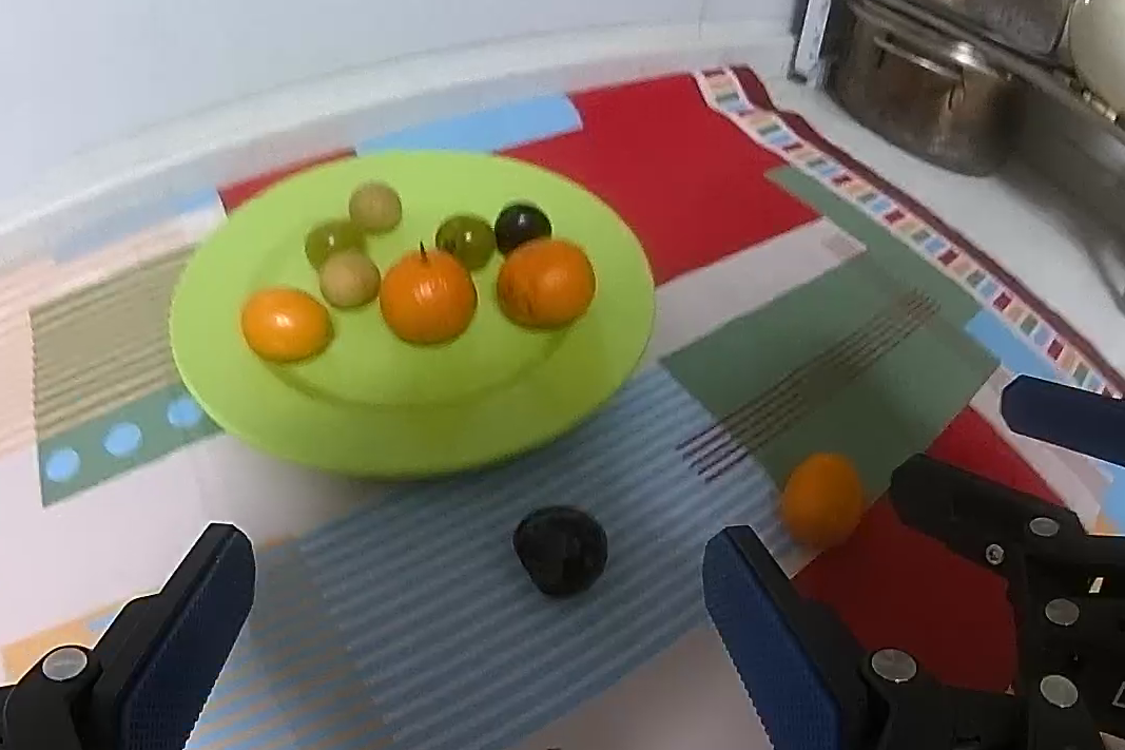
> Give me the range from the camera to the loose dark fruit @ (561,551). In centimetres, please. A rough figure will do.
19
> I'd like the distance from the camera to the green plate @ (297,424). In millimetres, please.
229
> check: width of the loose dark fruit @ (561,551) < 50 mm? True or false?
True.
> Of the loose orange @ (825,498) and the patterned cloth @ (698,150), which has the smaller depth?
loose orange
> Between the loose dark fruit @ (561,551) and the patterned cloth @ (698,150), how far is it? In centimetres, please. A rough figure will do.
32
